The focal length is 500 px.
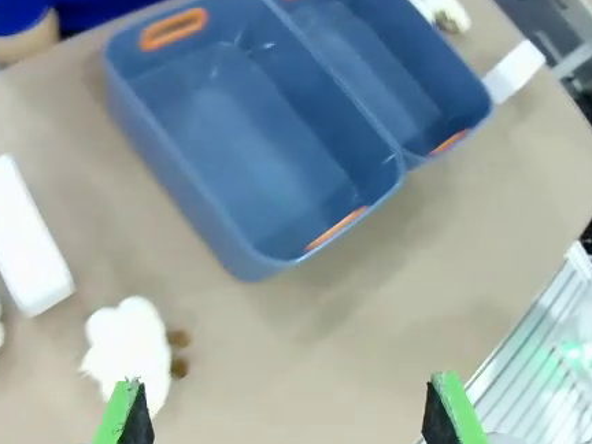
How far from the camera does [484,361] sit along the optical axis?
0.56 metres

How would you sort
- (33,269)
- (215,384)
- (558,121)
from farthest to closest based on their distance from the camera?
(558,121)
(215,384)
(33,269)

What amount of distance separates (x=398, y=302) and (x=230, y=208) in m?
0.21

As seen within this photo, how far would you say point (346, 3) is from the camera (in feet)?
2.20

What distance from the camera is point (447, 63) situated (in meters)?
0.62

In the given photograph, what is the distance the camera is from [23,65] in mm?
479

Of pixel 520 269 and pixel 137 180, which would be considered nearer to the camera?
pixel 137 180

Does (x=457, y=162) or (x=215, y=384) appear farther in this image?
(x=457, y=162)

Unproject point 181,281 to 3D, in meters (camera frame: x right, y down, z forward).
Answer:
(-0.110, 0.057, 0.466)

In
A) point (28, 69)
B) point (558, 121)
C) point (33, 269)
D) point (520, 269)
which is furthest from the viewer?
point (558, 121)

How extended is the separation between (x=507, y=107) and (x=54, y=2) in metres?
0.70

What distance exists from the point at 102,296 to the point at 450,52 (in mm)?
509

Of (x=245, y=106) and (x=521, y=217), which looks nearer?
(x=245, y=106)

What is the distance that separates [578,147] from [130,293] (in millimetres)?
789

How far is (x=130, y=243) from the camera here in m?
0.46

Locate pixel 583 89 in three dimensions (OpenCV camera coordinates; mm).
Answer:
(1688, -805, 2529)

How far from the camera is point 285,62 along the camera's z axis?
547mm

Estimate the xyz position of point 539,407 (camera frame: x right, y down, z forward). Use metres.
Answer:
(0.426, 0.316, 0.750)

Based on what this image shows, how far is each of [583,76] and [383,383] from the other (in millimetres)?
2889

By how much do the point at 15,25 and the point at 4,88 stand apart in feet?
0.26

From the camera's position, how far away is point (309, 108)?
22.01 inches

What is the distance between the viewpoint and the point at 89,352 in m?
0.39

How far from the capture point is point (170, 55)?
1.723ft
